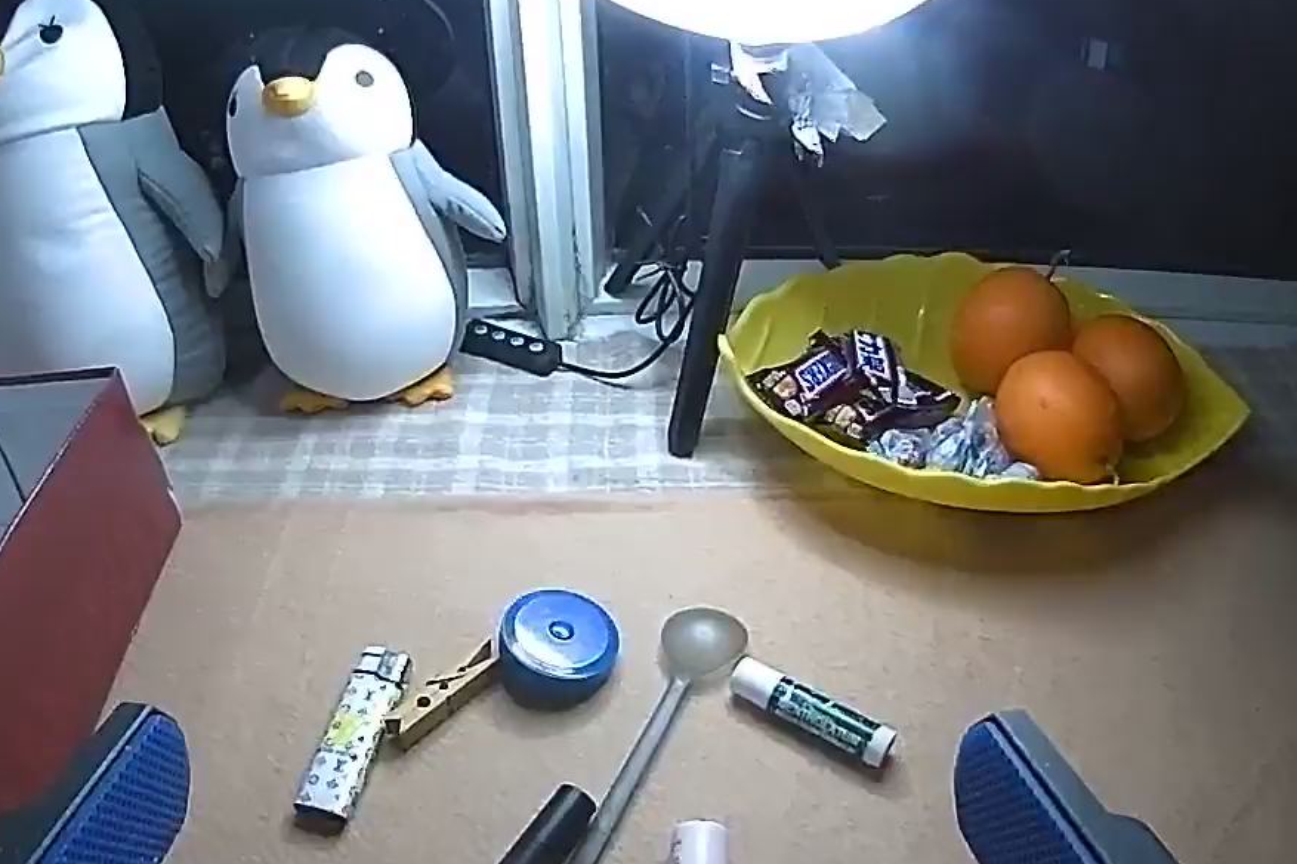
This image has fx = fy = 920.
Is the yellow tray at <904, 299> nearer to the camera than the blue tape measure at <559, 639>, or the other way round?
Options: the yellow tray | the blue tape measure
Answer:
the blue tape measure
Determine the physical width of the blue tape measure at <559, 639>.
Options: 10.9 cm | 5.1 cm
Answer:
5.1 cm
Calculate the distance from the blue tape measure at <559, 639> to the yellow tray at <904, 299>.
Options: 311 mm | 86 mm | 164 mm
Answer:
311 mm
